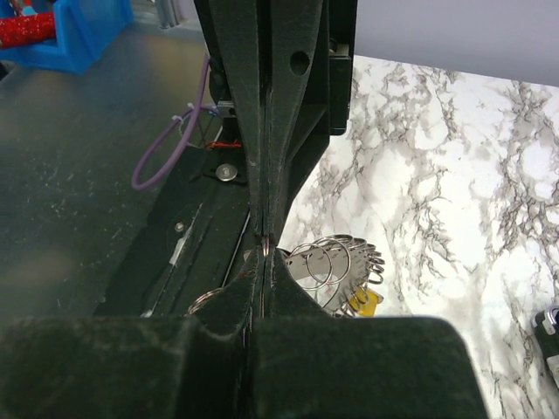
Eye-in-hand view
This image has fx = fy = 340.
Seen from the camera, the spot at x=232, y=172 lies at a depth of 47.8 centimetres.
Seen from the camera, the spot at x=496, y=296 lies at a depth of 38.8 centimetres.
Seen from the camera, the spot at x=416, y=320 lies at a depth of 3.4 centimetres.
